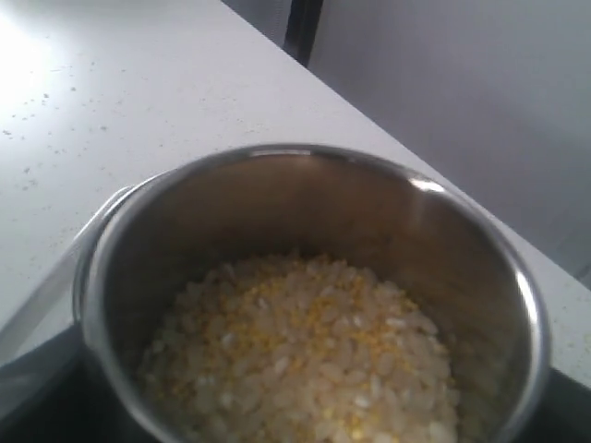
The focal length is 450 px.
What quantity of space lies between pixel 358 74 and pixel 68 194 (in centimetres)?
82.7

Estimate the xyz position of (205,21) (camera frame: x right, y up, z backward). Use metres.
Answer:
(-0.138, 0.282, -0.709)

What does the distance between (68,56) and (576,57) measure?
763 millimetres

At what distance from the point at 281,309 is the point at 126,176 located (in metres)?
0.372

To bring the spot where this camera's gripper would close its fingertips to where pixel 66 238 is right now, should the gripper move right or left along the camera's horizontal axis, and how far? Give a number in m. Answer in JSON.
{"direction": "left", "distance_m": 0.185}

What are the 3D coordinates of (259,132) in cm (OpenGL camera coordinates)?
(-4.1, 8.2, -52.5)

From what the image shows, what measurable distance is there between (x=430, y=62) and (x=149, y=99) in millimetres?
631

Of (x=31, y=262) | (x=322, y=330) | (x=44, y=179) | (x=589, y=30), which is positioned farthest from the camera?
(x=589, y=30)

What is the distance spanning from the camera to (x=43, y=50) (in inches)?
22.49

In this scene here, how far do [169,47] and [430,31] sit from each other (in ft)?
1.783

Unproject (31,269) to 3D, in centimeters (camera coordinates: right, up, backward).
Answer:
(-19.8, -4.9, -34.7)

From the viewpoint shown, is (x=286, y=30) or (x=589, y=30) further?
(x=286, y=30)

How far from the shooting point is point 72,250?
0.355 meters

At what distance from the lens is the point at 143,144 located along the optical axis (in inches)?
18.68

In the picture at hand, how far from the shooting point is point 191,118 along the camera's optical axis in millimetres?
522

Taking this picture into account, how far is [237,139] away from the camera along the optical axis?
1.668 feet

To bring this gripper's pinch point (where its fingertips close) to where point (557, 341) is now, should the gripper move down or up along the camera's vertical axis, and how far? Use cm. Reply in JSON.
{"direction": "down", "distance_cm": 8.4}

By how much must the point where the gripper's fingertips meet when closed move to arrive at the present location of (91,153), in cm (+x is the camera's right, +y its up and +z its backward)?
(-19.9, 8.1, -33.1)

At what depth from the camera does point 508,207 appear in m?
0.939

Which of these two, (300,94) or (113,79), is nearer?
(113,79)

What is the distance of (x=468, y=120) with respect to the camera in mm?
931

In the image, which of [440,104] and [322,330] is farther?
[440,104]

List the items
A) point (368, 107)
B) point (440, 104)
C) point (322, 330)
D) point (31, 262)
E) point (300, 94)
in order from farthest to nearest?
point (368, 107), point (440, 104), point (300, 94), point (31, 262), point (322, 330)

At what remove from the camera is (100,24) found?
64.4cm

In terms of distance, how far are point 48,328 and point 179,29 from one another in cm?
49.4

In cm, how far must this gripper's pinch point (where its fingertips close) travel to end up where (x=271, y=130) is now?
42.8

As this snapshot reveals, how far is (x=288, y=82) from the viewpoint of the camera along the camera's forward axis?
2.031ft
